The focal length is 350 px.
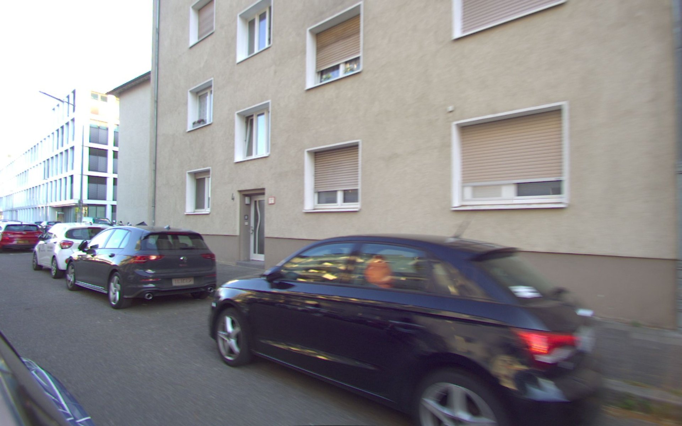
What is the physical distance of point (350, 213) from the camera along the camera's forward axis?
26.5ft

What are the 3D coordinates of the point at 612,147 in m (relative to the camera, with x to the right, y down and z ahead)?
(3.91, -0.88, 5.00)

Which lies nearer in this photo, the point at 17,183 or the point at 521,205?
the point at 521,205

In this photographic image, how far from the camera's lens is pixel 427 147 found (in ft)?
22.5

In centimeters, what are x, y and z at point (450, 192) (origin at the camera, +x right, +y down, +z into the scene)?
(212, -35, 652)

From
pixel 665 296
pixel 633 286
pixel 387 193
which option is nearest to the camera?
pixel 665 296

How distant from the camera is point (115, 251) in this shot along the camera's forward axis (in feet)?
21.5

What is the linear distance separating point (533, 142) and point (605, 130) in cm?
103

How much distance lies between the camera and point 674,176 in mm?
4569

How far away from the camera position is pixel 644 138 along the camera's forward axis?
478 cm

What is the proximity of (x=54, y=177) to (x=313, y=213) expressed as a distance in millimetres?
55763

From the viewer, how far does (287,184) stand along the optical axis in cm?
954

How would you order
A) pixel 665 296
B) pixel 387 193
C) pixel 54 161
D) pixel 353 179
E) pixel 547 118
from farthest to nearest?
pixel 54 161, pixel 353 179, pixel 387 193, pixel 547 118, pixel 665 296

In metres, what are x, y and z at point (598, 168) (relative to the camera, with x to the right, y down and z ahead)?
(3.78, -0.61, 5.10)

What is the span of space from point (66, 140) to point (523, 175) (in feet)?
183

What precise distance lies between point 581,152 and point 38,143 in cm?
7327

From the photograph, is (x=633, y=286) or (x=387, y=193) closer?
(x=633, y=286)

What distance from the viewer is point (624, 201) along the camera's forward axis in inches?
193

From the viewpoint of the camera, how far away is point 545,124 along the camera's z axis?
5839 mm

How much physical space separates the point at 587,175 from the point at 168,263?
6.79 m

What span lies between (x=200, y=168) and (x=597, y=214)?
1158cm

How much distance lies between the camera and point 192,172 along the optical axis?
13.0 m

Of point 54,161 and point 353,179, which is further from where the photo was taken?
point 54,161
